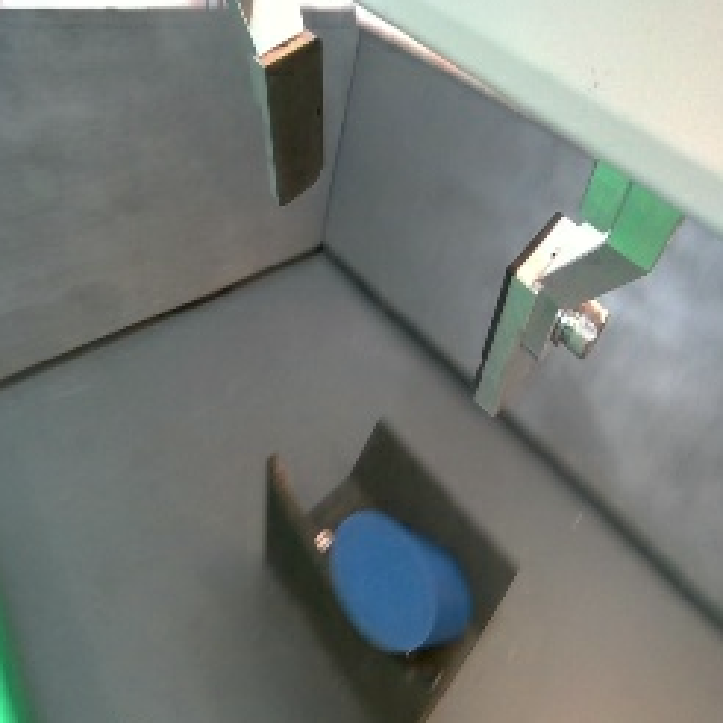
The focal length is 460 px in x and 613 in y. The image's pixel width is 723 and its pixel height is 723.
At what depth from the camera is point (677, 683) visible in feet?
0.967

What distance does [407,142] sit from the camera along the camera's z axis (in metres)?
0.509

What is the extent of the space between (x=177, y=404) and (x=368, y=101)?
34.8cm

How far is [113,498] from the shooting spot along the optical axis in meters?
0.306

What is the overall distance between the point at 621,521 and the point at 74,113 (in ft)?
1.669

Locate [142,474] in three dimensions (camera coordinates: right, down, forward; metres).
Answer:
(-0.154, 0.060, 0.321)

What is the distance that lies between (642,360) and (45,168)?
0.497 m

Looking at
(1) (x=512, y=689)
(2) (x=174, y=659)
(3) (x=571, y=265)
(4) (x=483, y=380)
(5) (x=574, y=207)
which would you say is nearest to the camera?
(3) (x=571, y=265)

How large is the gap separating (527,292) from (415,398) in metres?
0.314

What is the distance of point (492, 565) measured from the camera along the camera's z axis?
28.8cm

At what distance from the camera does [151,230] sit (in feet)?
1.345

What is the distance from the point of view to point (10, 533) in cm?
28.0

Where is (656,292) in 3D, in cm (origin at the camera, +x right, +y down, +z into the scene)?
(24.5, -4.3, 38.2)

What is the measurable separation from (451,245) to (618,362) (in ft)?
0.564

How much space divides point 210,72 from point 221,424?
0.894 ft

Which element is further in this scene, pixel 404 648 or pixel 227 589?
pixel 227 589

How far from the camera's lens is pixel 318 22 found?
537 mm

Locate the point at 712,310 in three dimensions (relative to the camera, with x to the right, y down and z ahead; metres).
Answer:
(0.278, -0.031, 0.364)

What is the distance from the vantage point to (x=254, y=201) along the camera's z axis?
0.474m

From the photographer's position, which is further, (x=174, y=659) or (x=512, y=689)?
(x=512, y=689)

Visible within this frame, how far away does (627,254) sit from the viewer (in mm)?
89

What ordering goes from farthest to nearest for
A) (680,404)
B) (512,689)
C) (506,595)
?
(680,404) > (506,595) > (512,689)

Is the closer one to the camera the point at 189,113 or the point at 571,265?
the point at 571,265
